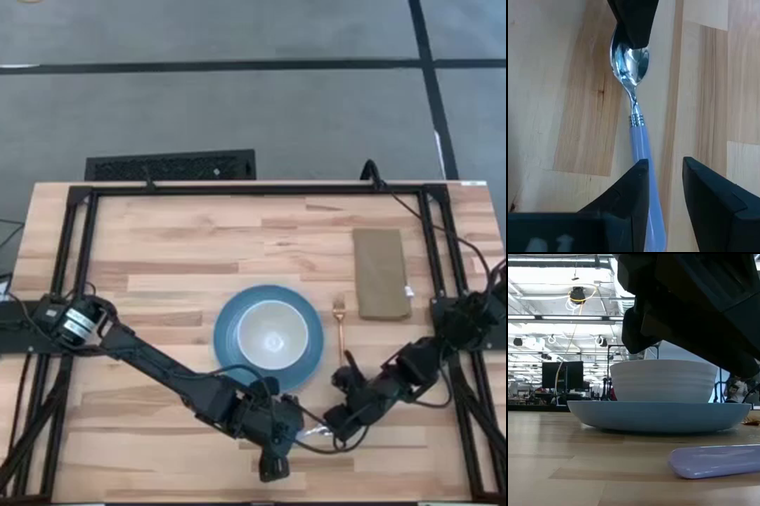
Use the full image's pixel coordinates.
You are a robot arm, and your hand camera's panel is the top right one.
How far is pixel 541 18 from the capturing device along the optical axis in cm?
17.1

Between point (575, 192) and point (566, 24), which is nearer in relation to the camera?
point (575, 192)

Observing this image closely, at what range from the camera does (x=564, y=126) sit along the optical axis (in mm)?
155

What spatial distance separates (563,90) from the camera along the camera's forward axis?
0.528 ft

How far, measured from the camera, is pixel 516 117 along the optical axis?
0.496 ft

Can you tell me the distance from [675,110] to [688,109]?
11 mm

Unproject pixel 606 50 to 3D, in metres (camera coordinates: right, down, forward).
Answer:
(-0.021, -0.058, 0.174)

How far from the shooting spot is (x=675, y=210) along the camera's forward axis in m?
0.154

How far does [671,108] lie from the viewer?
0.172 metres

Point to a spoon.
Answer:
(638, 129)

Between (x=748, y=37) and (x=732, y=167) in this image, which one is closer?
(x=732, y=167)

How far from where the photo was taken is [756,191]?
0.549 feet

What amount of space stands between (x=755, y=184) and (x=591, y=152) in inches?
4.96

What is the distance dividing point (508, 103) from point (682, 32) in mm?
144

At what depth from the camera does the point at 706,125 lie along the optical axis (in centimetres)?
17.3

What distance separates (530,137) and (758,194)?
169mm

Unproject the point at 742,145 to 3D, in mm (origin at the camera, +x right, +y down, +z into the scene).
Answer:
(85, 15, 175)

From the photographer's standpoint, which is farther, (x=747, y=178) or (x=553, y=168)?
(x=747, y=178)
